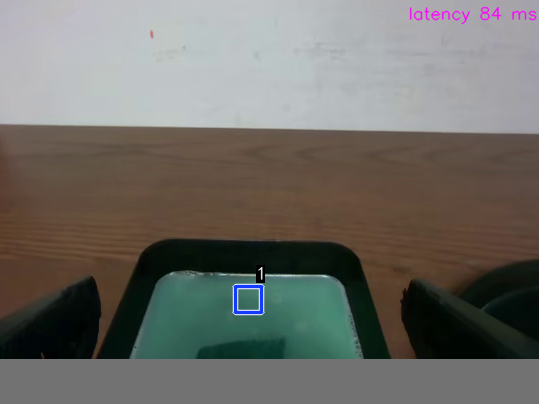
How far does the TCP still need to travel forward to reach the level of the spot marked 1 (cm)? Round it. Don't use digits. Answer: Fourteen centimetres
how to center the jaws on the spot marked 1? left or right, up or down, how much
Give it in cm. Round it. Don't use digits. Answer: Left: zero centimetres / down: fourteen centimetres
